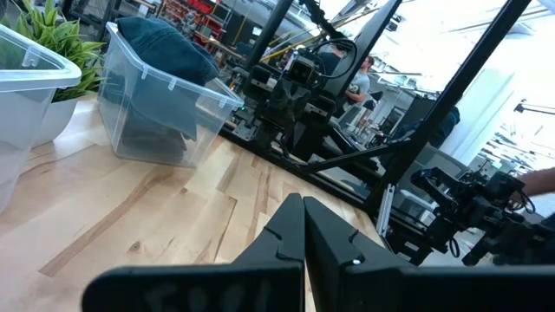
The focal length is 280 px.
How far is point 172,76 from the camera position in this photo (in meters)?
0.381

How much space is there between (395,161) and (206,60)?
21.80 inches

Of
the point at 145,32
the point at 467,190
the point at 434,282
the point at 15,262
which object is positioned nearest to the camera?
the point at 434,282

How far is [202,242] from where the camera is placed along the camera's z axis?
291 millimetres

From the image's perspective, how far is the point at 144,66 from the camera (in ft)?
1.176

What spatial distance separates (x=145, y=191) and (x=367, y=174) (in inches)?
24.85

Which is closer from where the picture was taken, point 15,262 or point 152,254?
point 15,262

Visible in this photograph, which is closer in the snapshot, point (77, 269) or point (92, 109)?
point (77, 269)

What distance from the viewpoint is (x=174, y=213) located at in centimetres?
30.6

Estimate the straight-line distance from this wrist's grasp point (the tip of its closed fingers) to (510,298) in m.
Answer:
0.075

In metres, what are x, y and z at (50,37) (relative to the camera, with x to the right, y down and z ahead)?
(-0.254, -0.134, 0.307)

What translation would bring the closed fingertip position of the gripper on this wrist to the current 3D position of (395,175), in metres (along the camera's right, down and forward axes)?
(0.304, 0.027, 0.656)

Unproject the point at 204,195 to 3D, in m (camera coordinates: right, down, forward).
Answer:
(-0.096, 0.047, 0.356)

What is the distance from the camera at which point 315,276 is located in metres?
0.082

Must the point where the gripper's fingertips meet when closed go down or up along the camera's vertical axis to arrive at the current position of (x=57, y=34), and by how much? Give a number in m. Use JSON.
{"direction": "up", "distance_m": 0.159}

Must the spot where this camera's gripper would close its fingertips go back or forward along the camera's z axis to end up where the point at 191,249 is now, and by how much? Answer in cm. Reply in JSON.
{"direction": "forward", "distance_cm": 16.7}

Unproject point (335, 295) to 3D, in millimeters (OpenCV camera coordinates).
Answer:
(13, 32, 65)

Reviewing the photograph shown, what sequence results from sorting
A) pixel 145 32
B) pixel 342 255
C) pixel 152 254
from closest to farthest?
pixel 342 255
pixel 152 254
pixel 145 32

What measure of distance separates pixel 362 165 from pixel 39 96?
0.732 m

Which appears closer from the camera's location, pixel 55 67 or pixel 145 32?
pixel 55 67

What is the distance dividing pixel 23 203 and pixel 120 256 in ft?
0.299

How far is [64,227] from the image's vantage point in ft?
0.756

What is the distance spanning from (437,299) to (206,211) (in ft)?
1.047

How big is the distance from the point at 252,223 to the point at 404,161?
0.546 meters

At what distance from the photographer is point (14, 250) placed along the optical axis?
0.652ft

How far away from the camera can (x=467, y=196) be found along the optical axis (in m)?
0.782

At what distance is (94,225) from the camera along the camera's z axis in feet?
0.804
